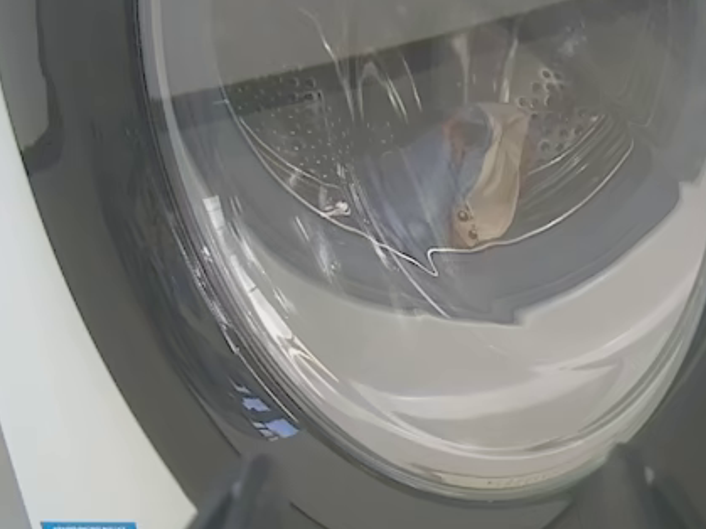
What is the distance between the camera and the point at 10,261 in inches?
19.95

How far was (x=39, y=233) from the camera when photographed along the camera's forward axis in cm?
49.6

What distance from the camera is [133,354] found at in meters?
0.462

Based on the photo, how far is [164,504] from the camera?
1.905ft

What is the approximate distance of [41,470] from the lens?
1.882 ft

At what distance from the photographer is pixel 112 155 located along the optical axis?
1.445 ft

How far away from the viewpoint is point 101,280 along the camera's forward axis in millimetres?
463

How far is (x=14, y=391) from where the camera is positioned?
544 millimetres
